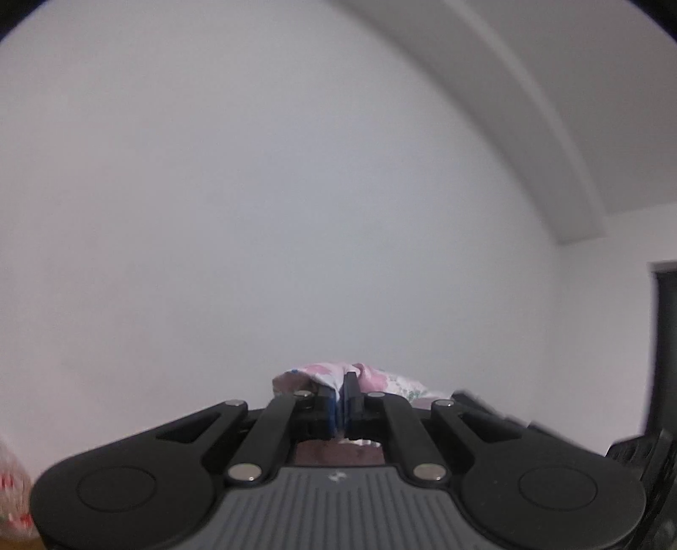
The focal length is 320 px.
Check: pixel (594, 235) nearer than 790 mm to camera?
No
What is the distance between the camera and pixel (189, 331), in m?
0.531 m
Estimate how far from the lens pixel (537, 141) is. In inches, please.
37.3 in
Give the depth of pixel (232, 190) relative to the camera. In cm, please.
57.6 cm
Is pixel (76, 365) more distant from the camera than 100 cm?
No
